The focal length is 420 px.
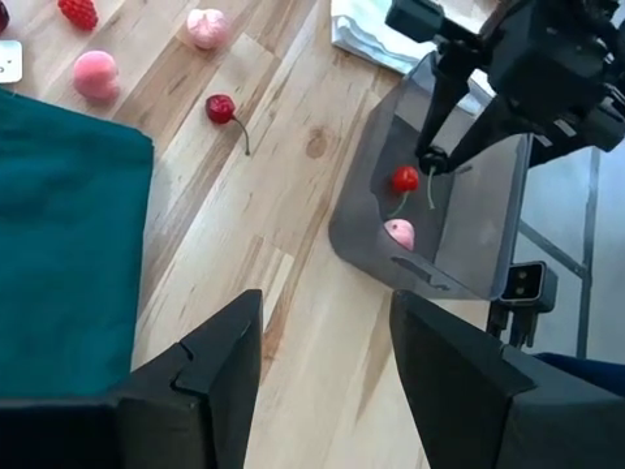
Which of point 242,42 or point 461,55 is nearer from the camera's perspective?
point 461,55

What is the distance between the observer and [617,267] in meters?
2.548

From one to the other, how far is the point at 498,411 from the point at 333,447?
0.306m

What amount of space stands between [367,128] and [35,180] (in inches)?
11.37

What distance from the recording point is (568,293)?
222.2cm

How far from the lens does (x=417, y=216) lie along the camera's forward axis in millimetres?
437

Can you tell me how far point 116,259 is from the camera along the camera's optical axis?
275 mm

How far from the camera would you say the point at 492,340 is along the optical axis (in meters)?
0.078

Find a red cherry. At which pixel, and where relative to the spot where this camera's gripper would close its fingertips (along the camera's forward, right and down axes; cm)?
[405, 181], offset (30.5, 8.4, -7.1)

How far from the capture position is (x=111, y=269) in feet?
0.891

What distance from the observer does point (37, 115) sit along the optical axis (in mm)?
269

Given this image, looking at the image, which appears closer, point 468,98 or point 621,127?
point 621,127

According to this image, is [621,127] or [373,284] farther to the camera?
[373,284]

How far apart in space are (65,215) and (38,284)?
0.047m

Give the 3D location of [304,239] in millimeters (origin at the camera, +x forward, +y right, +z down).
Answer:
(365, -8, 4)

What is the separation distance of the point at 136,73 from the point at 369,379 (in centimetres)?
31.5

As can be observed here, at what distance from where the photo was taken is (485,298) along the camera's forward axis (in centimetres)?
34.1

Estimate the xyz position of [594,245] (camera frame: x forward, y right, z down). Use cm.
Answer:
(247.4, 161.7, 6.5)
